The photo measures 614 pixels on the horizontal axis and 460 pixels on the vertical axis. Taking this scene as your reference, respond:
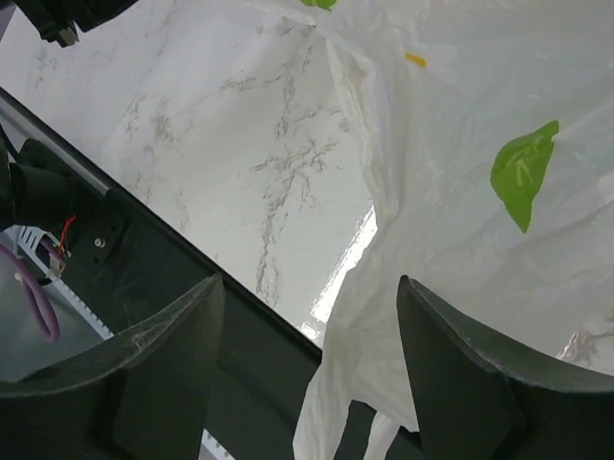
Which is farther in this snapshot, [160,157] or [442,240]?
[160,157]

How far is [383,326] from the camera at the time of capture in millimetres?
338

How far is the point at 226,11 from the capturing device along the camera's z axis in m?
0.44

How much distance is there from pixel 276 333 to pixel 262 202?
0.379ft

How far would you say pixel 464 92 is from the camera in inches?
12.88

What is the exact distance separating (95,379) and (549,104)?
330 mm

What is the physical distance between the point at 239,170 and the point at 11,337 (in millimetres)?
356

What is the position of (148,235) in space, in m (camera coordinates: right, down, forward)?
(-0.159, 0.005, 0.450)

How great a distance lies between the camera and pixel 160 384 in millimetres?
90

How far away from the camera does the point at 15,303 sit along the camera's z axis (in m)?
0.53

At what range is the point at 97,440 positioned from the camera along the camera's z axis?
0.07 m

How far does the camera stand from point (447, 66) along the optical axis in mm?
331

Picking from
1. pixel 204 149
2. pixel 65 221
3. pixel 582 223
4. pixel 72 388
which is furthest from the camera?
pixel 65 221

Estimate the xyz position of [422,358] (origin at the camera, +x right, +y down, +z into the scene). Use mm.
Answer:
(31, 34, 118)

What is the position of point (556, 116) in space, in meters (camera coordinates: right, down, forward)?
(0.173, -0.079, 0.302)

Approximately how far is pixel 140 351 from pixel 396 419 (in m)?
0.28

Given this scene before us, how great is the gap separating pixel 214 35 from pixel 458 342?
0.43m

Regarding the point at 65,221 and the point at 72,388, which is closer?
the point at 72,388

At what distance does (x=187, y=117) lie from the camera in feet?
1.47

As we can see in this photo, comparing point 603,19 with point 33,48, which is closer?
point 603,19

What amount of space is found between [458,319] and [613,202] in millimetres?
246

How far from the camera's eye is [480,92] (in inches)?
12.73

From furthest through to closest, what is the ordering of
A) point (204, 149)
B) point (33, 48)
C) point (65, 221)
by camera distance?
point (33, 48), point (65, 221), point (204, 149)
